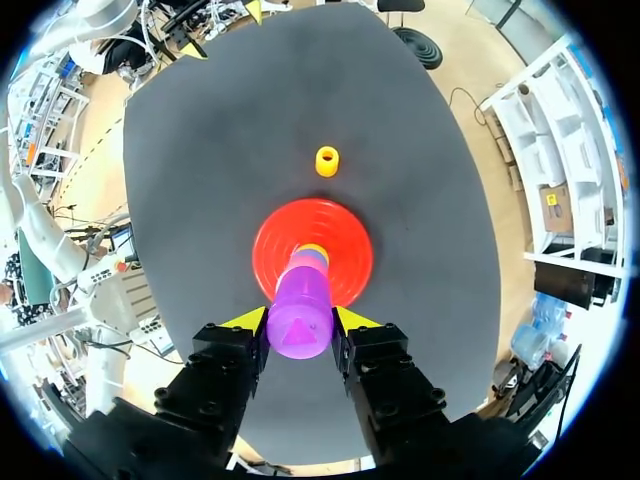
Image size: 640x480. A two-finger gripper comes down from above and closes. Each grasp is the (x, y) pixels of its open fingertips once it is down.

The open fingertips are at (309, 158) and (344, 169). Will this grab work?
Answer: Yes

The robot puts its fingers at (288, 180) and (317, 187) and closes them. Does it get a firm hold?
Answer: No

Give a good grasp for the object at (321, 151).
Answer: [[309, 163], [345, 164]]

